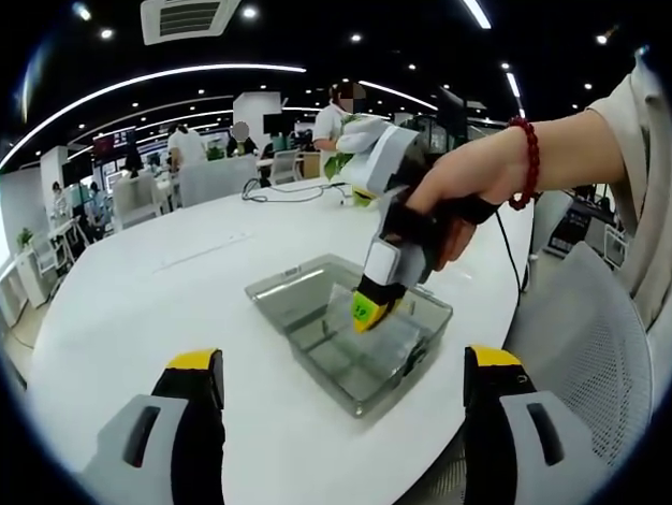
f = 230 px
the surface at 265,344 camera distance:
25.2 cm
depth of the box at 422,318:
26.5 cm
viewer distance to the surface at 250,100:
436.2 cm
3D distance between the box at 422,318 and the surface at 383,195:
17.9 cm
camera-nearest of the surface at 513,334 and the surface at 383,195:
the surface at 383,195
the surface at 438,355/the surface at 477,173 farther from lens:
the surface at 438,355
